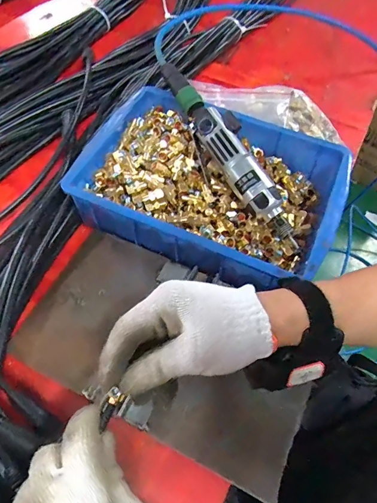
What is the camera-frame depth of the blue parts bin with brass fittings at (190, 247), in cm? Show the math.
Edge pixels: (80, 154), (335, 236)
True size across the line of sight ≈ 33.1 cm
Size in pixels = √((335 − 80)² + (236 − 154)²) = 268 px
Focal length ≈ 360 px
Depth = focal length × true size ÷ size in pixels = 360 × 33.1 ÷ 268 = 44.5 cm
